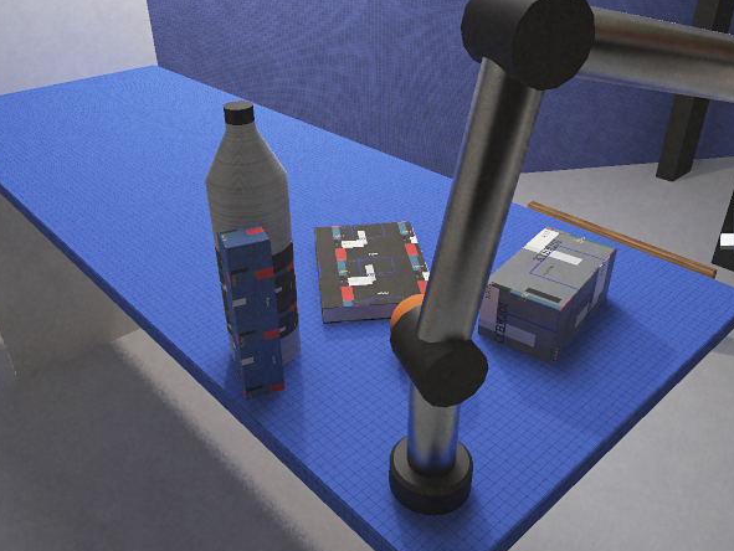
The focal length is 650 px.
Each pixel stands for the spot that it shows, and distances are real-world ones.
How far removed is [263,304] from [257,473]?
4.102 ft

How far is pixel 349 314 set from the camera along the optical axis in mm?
866

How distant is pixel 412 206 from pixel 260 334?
532 mm

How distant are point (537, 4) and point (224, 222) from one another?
1.329 ft

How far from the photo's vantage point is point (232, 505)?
171.8cm

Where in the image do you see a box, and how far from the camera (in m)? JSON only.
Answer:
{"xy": [547, 293], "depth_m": 0.779}

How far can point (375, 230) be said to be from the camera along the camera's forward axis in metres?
1.035

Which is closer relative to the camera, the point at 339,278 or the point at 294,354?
the point at 294,354

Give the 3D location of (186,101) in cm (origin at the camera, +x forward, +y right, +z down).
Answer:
(170.9, -47.4, -45.9)

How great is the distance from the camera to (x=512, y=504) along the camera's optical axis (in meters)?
0.619

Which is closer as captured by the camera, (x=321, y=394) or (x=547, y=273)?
(x=321, y=394)

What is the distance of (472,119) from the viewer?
45.2 cm

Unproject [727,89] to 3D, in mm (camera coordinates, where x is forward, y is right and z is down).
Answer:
(479, 264, -136)

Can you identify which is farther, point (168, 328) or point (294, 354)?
point (168, 328)

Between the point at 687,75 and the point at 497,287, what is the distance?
37.3cm

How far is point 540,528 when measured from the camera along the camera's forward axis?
5.426 feet

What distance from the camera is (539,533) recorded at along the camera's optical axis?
64.63 inches

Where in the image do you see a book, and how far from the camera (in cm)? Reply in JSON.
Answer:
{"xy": [368, 269], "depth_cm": 93.3}

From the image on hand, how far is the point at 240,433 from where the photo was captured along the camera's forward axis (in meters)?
1.936
